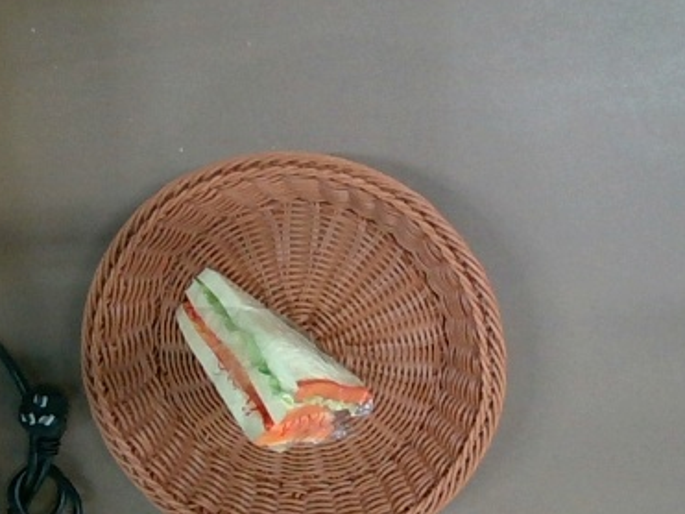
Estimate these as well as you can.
Locate the sandwich with one point. (Use "skip" if it's out of view.)
Answer: (x=272, y=367)
The basket at (x=421, y=269) closer than 20 cm to the lens? (Use "skip" if it's out of view.)
Answer: No.
